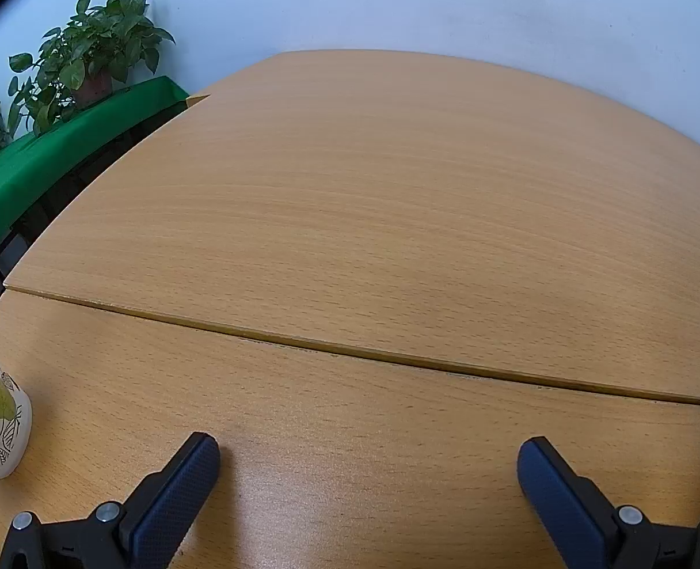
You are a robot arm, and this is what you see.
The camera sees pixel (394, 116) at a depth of 319 mm.
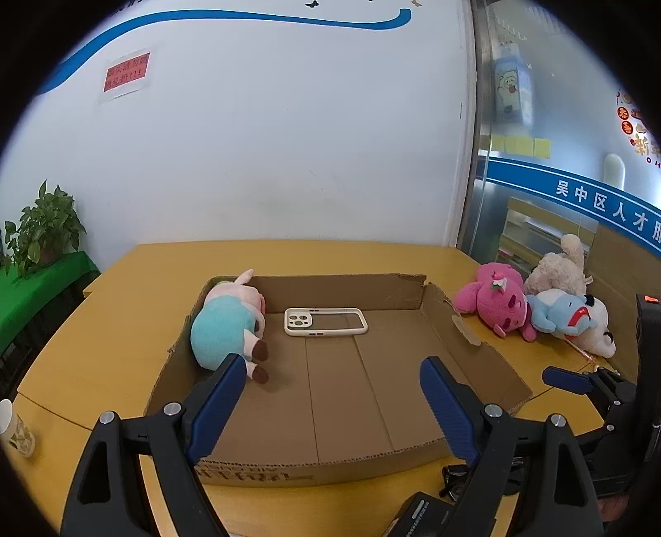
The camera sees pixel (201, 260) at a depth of 719 mm.
